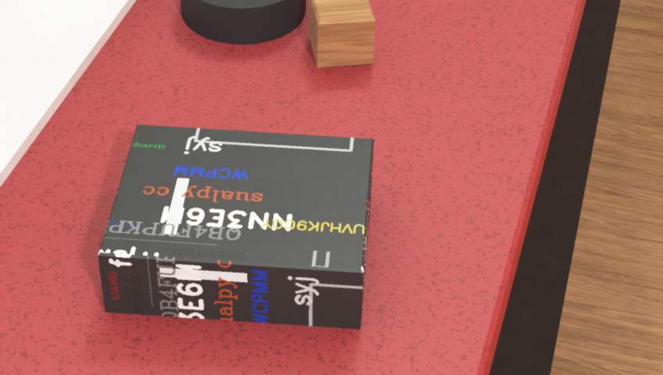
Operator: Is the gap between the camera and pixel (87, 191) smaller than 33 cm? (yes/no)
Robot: No.
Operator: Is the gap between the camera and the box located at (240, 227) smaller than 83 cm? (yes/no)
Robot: Yes.
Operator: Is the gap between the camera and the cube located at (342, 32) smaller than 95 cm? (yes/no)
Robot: Yes.
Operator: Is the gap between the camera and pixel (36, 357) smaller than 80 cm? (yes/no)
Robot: Yes.
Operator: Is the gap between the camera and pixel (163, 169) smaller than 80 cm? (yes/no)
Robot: Yes.
